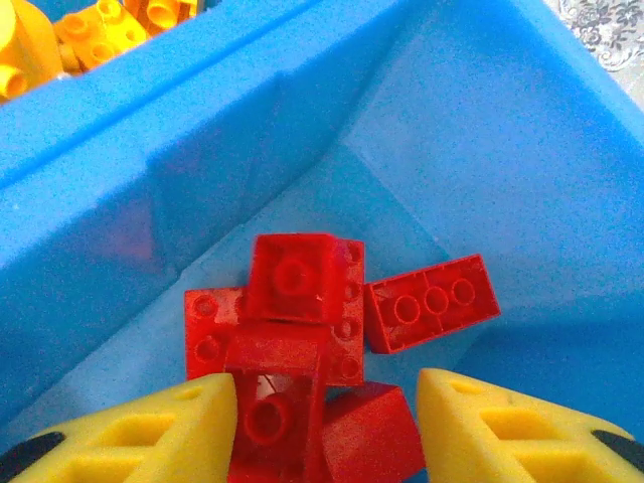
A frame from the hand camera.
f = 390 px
Distance from the claw tips to the blue bin at x=433, y=131 is estimated at 11.9 cm.
